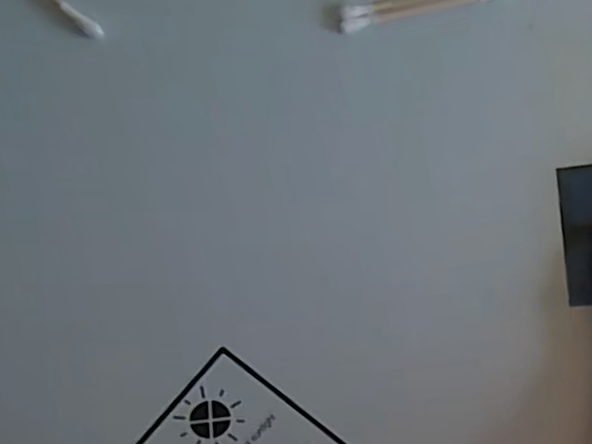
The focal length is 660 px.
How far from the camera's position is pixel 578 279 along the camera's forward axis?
10.35 inches

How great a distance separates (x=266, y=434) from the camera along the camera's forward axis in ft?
0.823

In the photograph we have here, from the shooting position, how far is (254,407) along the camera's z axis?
0.251 metres

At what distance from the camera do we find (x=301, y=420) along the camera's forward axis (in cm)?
25.2

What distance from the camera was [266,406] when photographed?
9.88 inches

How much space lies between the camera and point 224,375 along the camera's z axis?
9.93 inches

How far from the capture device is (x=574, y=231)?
0.266 meters
